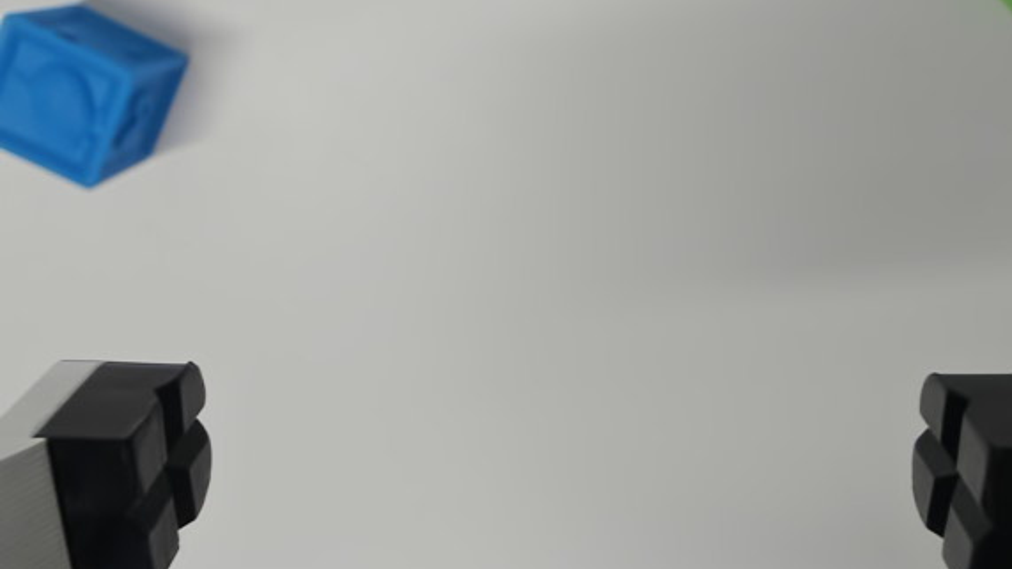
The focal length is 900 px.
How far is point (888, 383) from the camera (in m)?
0.440
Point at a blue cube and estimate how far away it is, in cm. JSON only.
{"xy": [85, 96], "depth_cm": 35.9}
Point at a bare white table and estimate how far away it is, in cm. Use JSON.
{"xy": [568, 188], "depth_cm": 41.8}
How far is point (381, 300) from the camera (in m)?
0.432
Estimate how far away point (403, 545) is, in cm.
46.4
